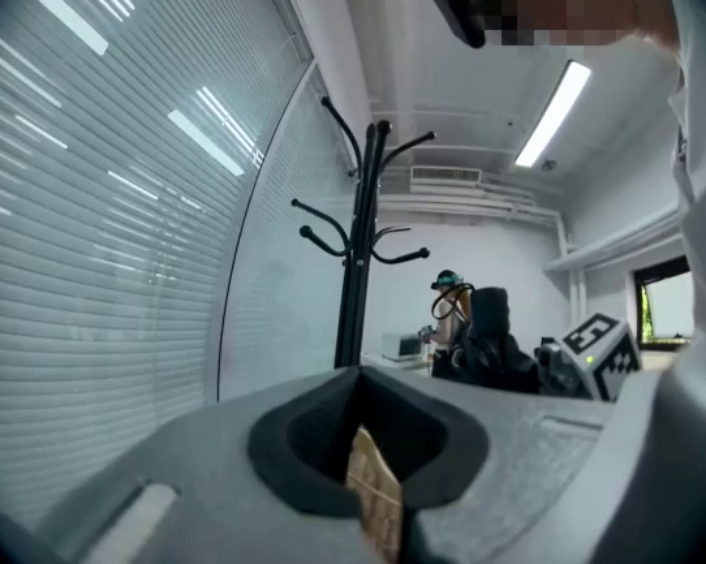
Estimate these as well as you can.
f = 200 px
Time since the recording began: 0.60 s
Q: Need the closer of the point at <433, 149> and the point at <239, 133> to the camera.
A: The point at <239, 133>.
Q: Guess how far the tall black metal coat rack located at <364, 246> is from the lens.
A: ~399 millimeters.
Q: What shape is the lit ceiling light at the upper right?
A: It is a long, narrow rectangle.
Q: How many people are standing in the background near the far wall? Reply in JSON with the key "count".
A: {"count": 1}
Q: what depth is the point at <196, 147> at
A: ~339 millimeters.
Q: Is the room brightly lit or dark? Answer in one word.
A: Bright
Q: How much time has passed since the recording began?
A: 0.60 s have passed since the recording began.
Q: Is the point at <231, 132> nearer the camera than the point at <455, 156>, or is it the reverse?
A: The point at <231, 132>.
